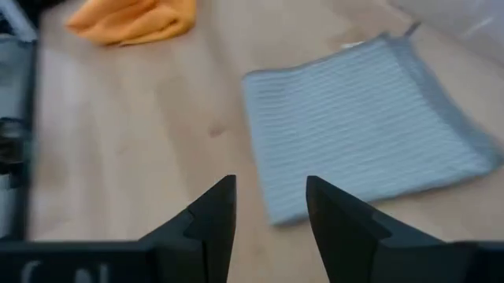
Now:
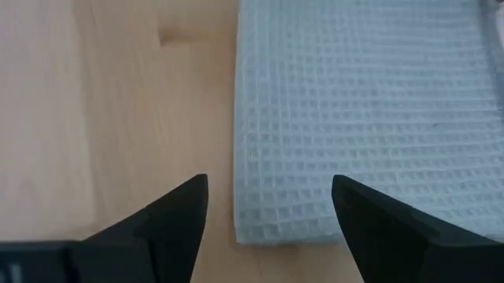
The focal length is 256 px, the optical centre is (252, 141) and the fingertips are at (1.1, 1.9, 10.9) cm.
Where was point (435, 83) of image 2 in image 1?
[374, 102]
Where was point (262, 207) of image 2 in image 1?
[279, 202]
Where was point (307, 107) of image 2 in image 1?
[293, 143]
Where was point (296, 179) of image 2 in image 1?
[292, 184]
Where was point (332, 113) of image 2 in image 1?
[309, 142]
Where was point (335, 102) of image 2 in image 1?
[310, 135]
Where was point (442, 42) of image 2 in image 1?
[373, 75]
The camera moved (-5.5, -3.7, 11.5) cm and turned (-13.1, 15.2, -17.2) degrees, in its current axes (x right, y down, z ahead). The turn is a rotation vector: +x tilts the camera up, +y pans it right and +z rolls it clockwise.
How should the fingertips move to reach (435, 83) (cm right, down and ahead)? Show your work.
In image 1: (374, 102)
Lens distortion: small
Without the rotation = (374, 102) rotated by (13.1, -15.2, 17.2) degrees = (317, 73)
Disparity in x = 317 − 435 = -118 px
Pixels from centre = 317 − 252 = 65 px
Depth = (focal length × move right − pixels from centre × move ahead) ÷ disparity = (256 × (-5.5) − 65 × 11.5) ÷ (-118) = (-1408 − 747.5) ÷ (-118) = -2155.5 ÷ (-118) = 18.3 cm
Right of the camera = (x − centre x) × depth ÷ focal length = (435 − 252) × 18.3 ÷ 256 = 13.1 cm
Down from the camera = (y − centre y) × depth ÷ focal length = (83 − 141) × 18.3 ÷ 256 = -4.1 cm
From the fingertips = (right, down, depth) − fingertips = (13.1, -4.1, 18.3) − (1.1, 1.9, 10.9) = (12.0, -6.0, 7.4) cm
Would closing now pinch that exact spot? no
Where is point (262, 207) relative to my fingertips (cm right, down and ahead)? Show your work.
In image 1: (279, 202)
Lens distortion: small
Without the rotation = (279, 202) rotated by (13.1, -15.2, 17.2) degrees = (201, 138)
Disparity in y = 138 − 207 = -69 px
Pixels from centre = 138 − 141 = -3 px
Depth = (focal length × move down − pixels from centre × move ahead) ÷ disparity = (256 × (-3.7) − (-3) × 11.5) ÷ (-69) = (-947.2 − (-34.5)) ÷ (-69) = -912.7 ÷ (-69) = 13.2 cm
Right of the camera = (x − centre x) × depth ÷ focal length = (262 − 252) × 13.2 ÷ 256 = 0.5 cm
Down from the camera = (y − centre y) × depth ÷ focal length = (207 − 141) × 13.2 ÷ 256 = 3.4 cm
From the fingertips = (right, down, depth) − fingertips = (0.5, 3.4, 13.2) − (1.1, 1.9, 10.9) = (-0.6, 1.5, 2.3) cm
Would closing now pinch that exact spot? no
